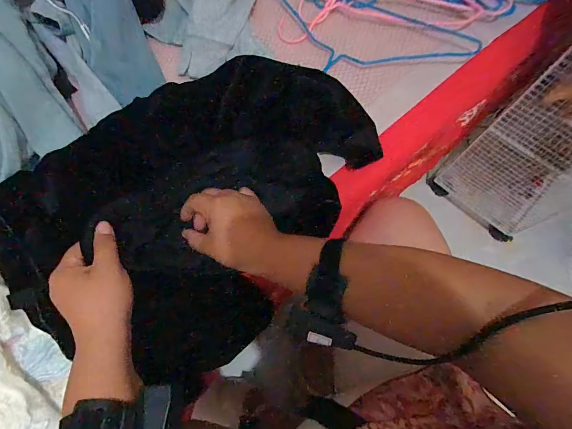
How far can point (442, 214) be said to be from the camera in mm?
1047

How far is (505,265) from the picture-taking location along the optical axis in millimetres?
981

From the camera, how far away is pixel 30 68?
0.43 metres

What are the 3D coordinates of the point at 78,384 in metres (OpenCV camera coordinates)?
(-0.181, 0.148, 0.278)

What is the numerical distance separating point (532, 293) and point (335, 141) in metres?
0.29

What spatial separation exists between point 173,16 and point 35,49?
0.21 m

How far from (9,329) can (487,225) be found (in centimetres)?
103.9

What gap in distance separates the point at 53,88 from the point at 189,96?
0.19 meters

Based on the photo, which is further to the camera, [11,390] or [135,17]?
[135,17]

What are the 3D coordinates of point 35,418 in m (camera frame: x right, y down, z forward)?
(-0.274, 0.222, 0.343)

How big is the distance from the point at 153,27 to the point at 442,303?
1.877ft

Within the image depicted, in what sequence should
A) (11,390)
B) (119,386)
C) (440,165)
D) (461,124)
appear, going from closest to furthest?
(119,386) < (11,390) < (461,124) < (440,165)

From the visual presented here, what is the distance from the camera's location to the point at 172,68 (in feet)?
1.75

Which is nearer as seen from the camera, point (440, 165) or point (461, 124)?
point (461, 124)

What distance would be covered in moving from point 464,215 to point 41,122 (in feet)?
3.29

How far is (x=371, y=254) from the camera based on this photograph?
355 millimetres

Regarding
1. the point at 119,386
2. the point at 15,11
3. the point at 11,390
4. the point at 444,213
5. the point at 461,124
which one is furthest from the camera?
the point at 444,213

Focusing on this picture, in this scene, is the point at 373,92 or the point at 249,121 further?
the point at 373,92

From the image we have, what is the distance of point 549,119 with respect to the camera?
647 mm

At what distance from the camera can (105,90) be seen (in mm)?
462

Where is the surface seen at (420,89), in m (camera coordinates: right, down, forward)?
(0.195, -0.185, 0.522)

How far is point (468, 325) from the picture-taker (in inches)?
11.73

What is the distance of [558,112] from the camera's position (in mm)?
628
